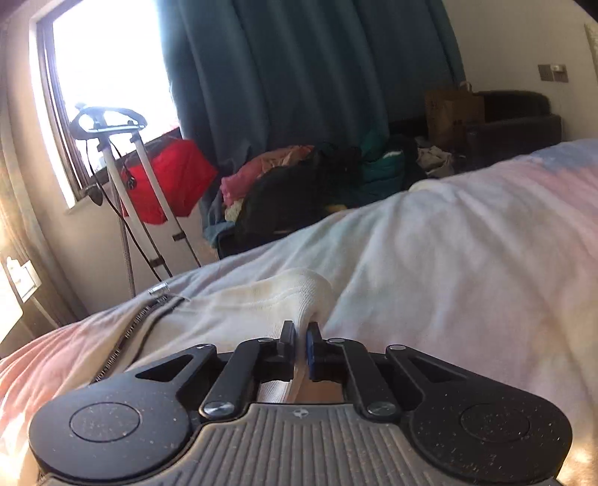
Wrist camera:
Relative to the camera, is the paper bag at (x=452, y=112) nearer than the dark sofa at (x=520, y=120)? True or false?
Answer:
false
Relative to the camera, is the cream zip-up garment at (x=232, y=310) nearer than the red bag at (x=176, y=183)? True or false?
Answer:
true
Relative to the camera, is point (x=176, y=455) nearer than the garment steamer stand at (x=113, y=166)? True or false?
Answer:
true
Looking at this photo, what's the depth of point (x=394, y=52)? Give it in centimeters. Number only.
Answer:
105.2
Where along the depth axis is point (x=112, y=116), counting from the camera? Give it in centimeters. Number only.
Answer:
69.2
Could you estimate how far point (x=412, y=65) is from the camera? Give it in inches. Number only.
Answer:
43.1
